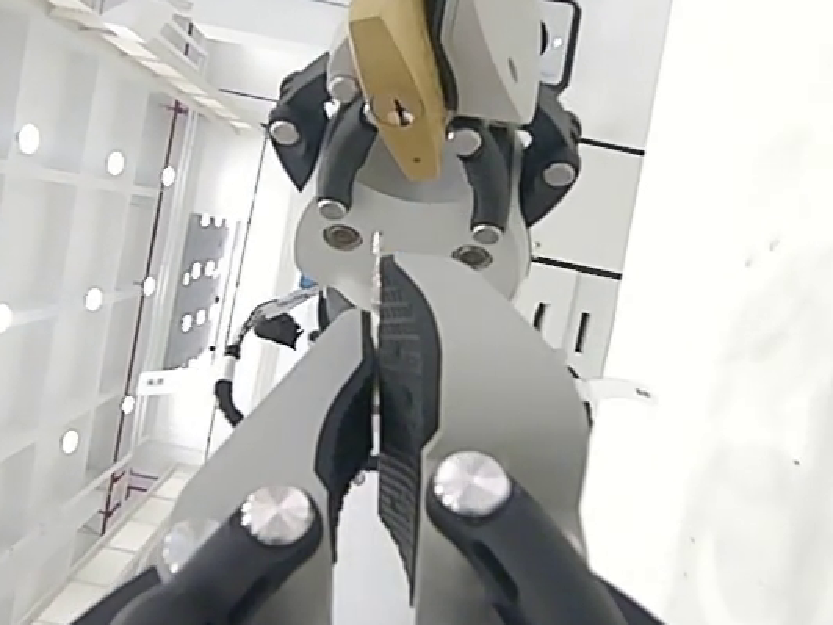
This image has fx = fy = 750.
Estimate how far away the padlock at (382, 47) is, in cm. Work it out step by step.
Actual size: about 2.1 cm
Endpoints: (351, 53), (432, 40)
Size in pixels = sqrt((432 - 351)^2 + (53 - 40)^2) = 82 px
Depth = focal length * actual size / size in pixels = 750 * 2.1 / 82 = 19.2 cm
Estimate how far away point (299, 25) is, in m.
5.224
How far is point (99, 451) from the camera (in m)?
7.198
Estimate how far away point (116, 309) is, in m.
6.869
